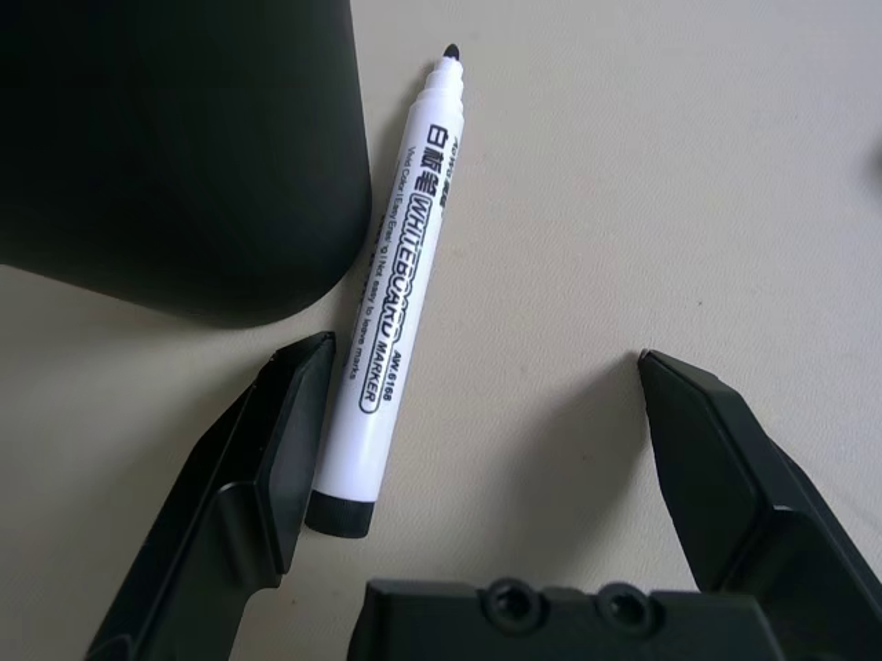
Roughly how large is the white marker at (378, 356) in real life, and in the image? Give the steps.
Physical span: about 12.5 cm
Endpoints: (334, 534), (456, 47)
Span in pixels = sqrt((456 - 334)^2 + (534 - 47)^2) = 502 px
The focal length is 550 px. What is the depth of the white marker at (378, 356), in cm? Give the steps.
Distance from the camera = focal length * physical span / span in pixels = 550 * 12.5 / 502 = 13.7 cm
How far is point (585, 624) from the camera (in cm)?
6.0
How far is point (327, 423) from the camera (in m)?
0.13
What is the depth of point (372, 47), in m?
0.15
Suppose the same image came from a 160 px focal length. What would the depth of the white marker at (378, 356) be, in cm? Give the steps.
Distance from the camera = focal length * physical span / span in pixels = 160 * 12.5 / 502 = 4.0 cm
